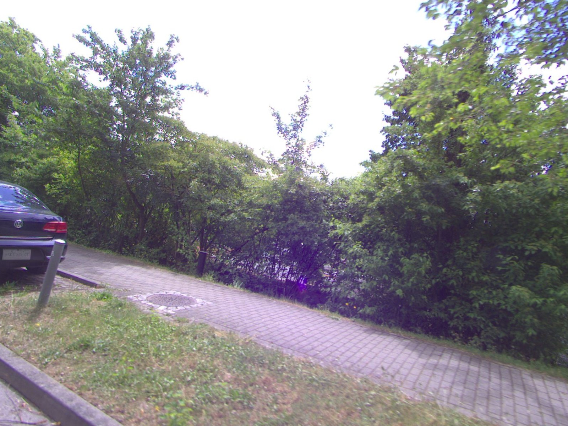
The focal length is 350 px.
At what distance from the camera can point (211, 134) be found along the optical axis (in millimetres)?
10284

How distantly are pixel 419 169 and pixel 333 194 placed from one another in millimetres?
2809

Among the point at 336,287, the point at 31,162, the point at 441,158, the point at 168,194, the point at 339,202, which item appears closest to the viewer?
the point at 441,158

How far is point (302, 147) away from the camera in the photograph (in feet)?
33.2

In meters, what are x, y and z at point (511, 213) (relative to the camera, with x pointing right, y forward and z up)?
(3.97, 6.02, -0.01)

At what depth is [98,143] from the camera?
10808mm

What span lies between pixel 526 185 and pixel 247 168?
733 centimetres

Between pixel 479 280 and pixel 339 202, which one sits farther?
pixel 339 202

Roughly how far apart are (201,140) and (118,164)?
3612mm

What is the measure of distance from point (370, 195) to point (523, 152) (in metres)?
3.22

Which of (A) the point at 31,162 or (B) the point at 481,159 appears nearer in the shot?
(B) the point at 481,159

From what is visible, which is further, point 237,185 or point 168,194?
point 237,185

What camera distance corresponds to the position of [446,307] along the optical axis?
19.8 ft

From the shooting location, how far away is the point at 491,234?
6162 mm

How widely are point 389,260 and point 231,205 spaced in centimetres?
471

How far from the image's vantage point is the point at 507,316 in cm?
553

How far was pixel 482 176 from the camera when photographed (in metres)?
6.99

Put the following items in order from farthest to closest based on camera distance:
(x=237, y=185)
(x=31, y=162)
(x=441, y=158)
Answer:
1. (x=31, y=162)
2. (x=237, y=185)
3. (x=441, y=158)

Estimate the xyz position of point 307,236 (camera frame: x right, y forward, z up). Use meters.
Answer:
(0.51, 7.51, -0.50)

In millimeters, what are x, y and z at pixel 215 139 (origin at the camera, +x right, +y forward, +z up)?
(-2005, 10360, 2060)

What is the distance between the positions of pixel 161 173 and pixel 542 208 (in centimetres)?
993

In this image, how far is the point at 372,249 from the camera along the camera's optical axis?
680 centimetres

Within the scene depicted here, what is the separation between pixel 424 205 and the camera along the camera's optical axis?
5.77 metres
